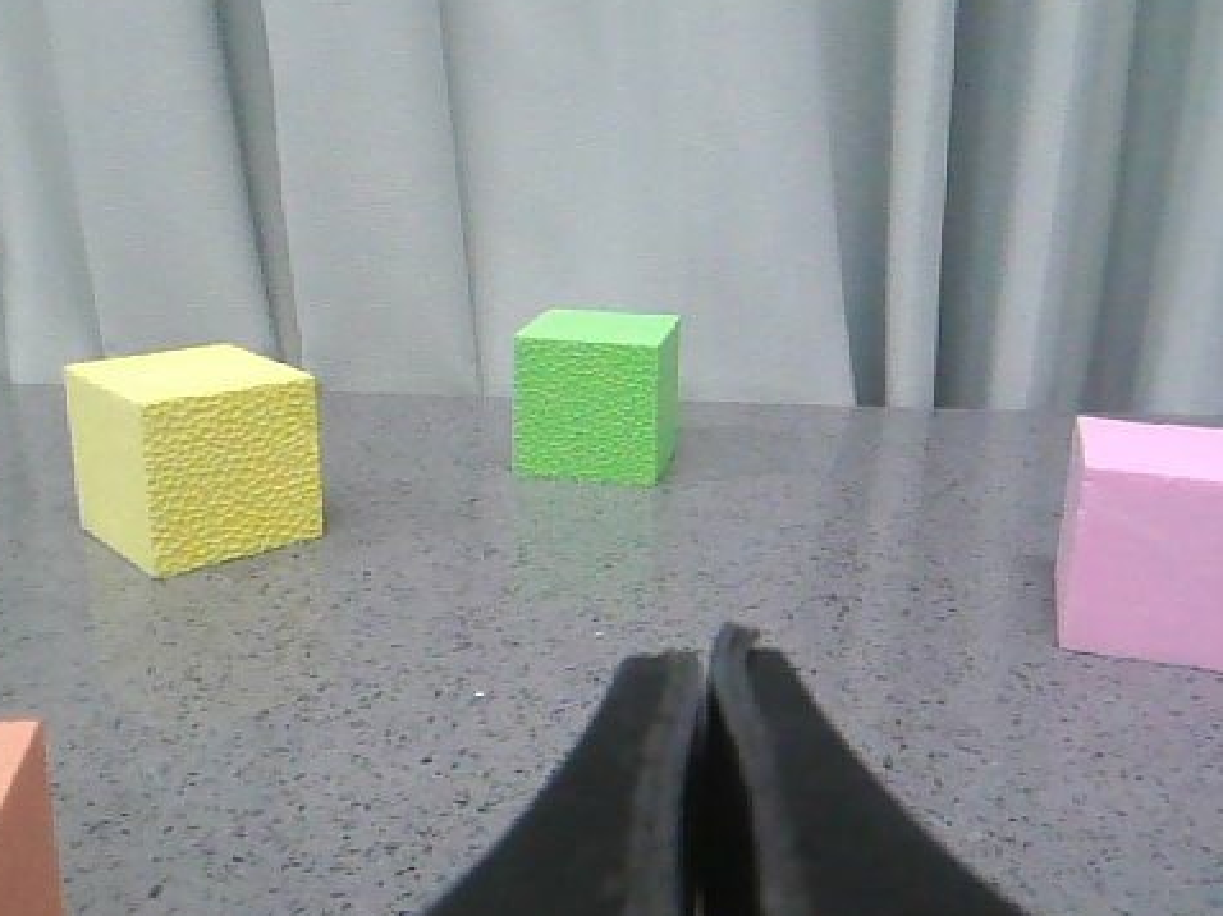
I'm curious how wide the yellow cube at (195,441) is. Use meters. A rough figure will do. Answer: The yellow cube at (195,441): about 0.08 m.
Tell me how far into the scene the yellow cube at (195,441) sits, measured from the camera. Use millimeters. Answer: That's 409 mm.
